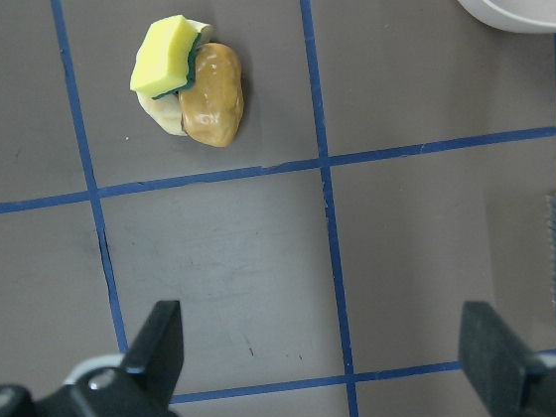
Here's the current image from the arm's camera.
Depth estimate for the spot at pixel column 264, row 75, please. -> Roughly 445 millimeters.
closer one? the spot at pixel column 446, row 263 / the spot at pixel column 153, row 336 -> The spot at pixel column 153, row 336.
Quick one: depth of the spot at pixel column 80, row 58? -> Roughly 446 millimeters.
